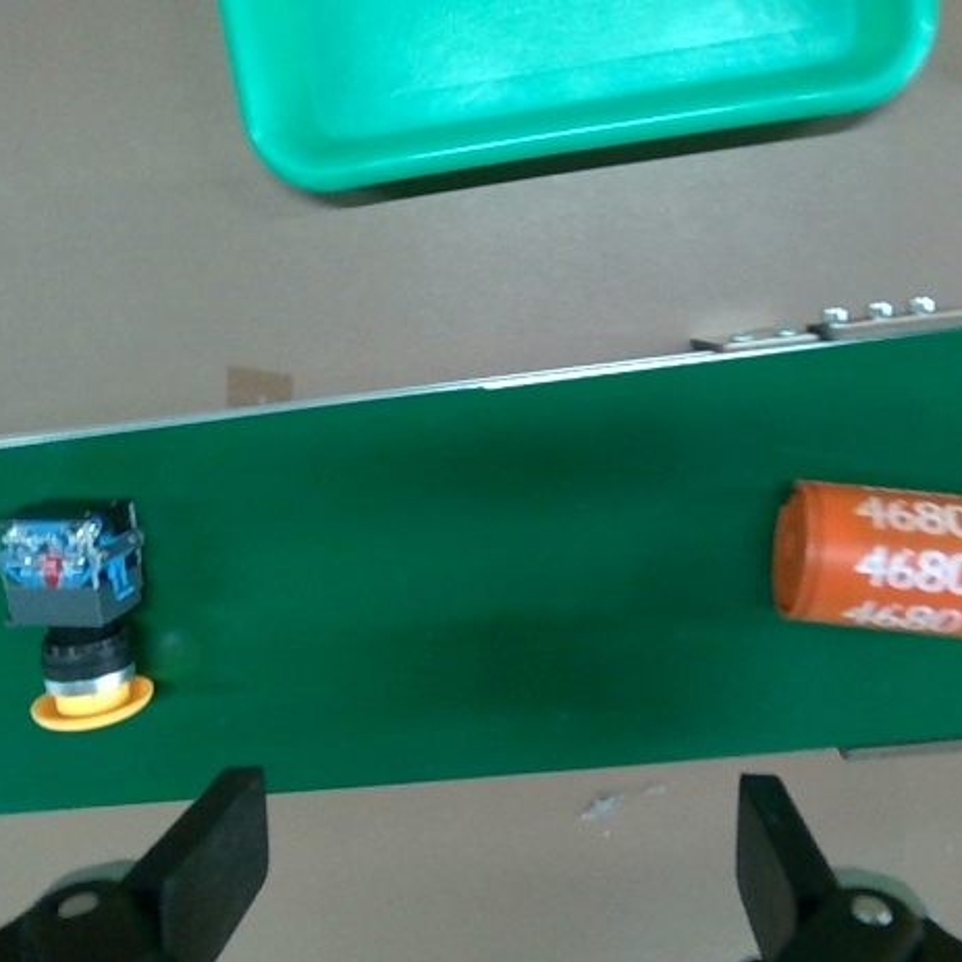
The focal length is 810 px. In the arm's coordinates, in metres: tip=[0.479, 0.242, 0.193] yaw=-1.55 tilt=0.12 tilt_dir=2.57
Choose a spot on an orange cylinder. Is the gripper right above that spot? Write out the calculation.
Orange cylinder: pixel (882, 559)
Where the gripper would land: (553, 591)
Error right in the picture ≈ 0.105 m
Error up in the picture ≈ 0.020 m
Picture right, in the arm's axes = (cos(yaw), sin(yaw)) = (cos(-1.55), sin(-1.55)) = (0.021, -1.000)
Picture up, in the arm's axes = (-sin(yaw), cos(yaw)) = (1.000, 0.021)
Move = error right × picture right + error up × picture up = 0.105 × (0.021, -1.000) + 0.020 × (1.000, 0.021) = (0.022, -0.105) m
Goal = tip + move = (0.479, 0.242) + (0.022, -0.105) = (0.501, 0.137) m
Distance to move = √(0.022² + (-0.105)²) = 0.107 m
Lined up (within 0.02 m)? 0.107 ≥ 0.02, so no
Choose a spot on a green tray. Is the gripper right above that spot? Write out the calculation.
Green tray: pixel (360, 92)
Where the gripper would land: (553, 591)
Error right in the picture ≈ -0.078 m
Error up in the picture ≈ 0.185 m
Picture right, in the arm's axes = (cos(yaw), sin(yaw)) = (cos(-1.55), sin(-1.55)) = (0.021, -1.000)
Picture up, in the arm's axes = (-sin(yaw), cos(yaw)) = (1.000, 0.021)
Move = error right × picture right + error up × picture up = -0.078 × (0.021, -1.000) + 0.185 × (1.000, 0.021) = (0.183, 0.082) m
Goal = tip + move = (0.479, 0.242) + (0.183, 0.082) = (0.662, 0.324) m
Distance to move = √(0.183² + 0.082²) = 0.201 m
Lined up (within 0.02 m)? 0.201 ≥ 0.02, so no
